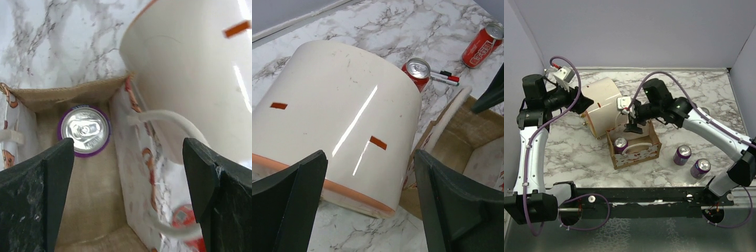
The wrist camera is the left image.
Q1. From the tips of the fingers, how far forward along the approach axis is the cream cylinder at pixel 214,60?
A1. 7.7 cm.

Q2. Is the cream cylinder at pixel 214,60 within 3.2 cm of the gripper's line of approach? Yes or no?
A2. No.

